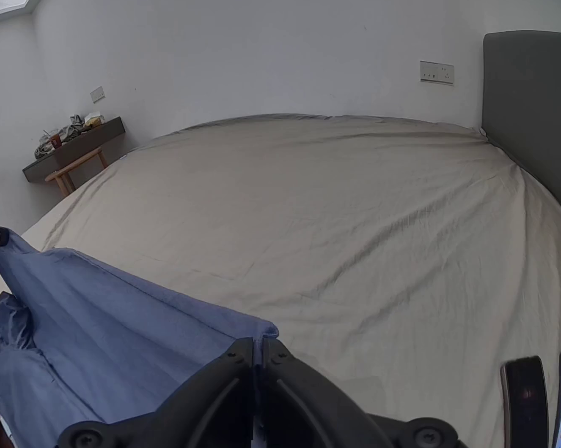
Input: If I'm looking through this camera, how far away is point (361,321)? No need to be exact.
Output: 27 cm
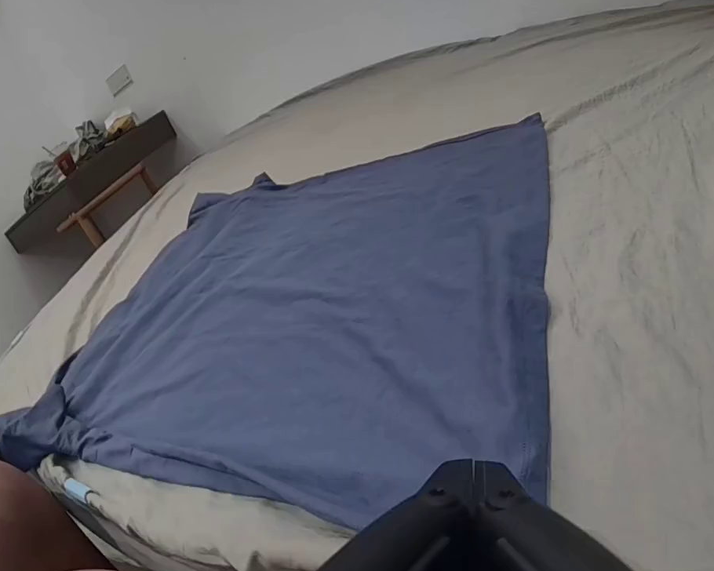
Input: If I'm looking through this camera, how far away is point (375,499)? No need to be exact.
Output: 23 cm
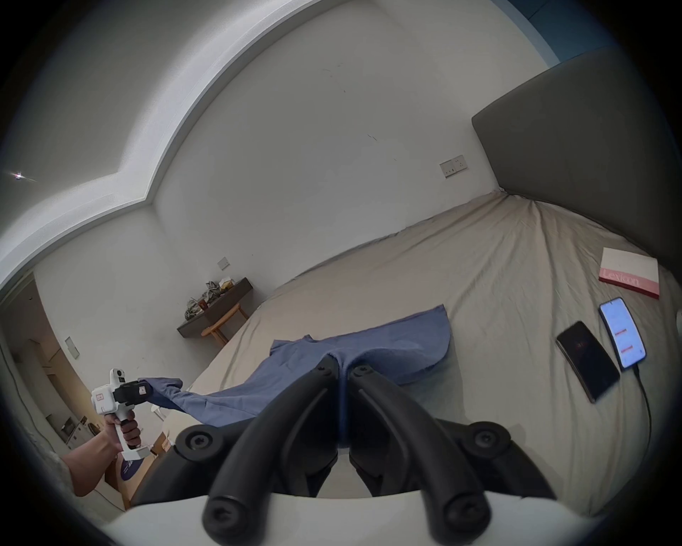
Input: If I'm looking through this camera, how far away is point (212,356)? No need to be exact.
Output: 205 cm
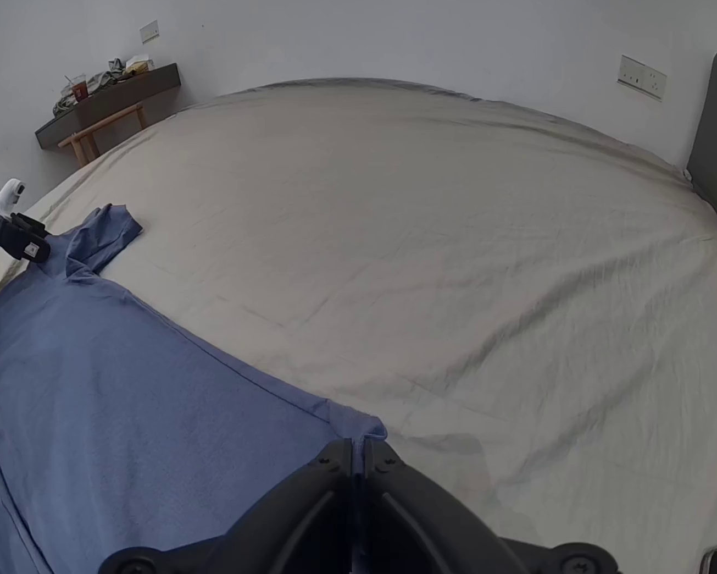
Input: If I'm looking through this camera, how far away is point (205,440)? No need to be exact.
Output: 16 cm
